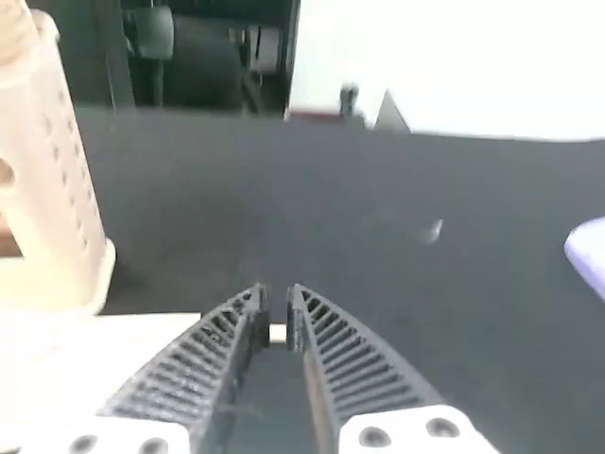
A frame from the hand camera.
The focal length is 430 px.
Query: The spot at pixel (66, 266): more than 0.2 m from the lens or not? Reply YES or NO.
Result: YES
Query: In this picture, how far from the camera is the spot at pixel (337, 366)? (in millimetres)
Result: 95 mm
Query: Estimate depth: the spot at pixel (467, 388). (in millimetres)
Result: 265 mm
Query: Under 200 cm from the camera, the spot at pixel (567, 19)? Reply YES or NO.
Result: YES
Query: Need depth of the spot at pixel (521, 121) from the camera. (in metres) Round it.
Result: 1.46 m
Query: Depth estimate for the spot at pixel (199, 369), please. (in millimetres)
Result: 93 mm
